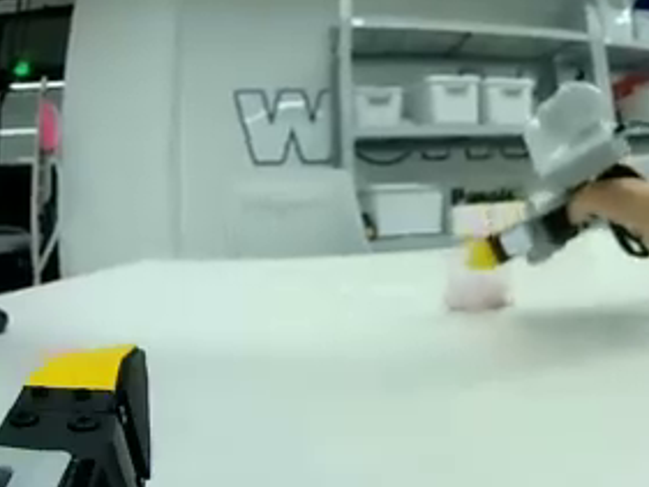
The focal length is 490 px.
Q: How far into the scene is point 377,77, counting from the camera? In mm, please. Just the number.
A: 2911
Q: How far off is point 384,388 from whoever took this picture? In mm, please. Just the number.
A: 287
Q: Tell me if point 107,365 is beyond 59 mm from the camera.
A: Yes.
Q: how much further is point 269,165 than point 647,384 from the cam
In mm, please. Just the number.
A: 2709
Q: Estimate how far from the lens point 476,481 is. In mm, please. Just the number.
A: 168
Q: Camera-to-point 465,3 range? In mm, please. Just the number.
A: 3088
Q: I want to know how far point 647,384 is from point 269,165. In mm, please. Just the number.
A: 2810
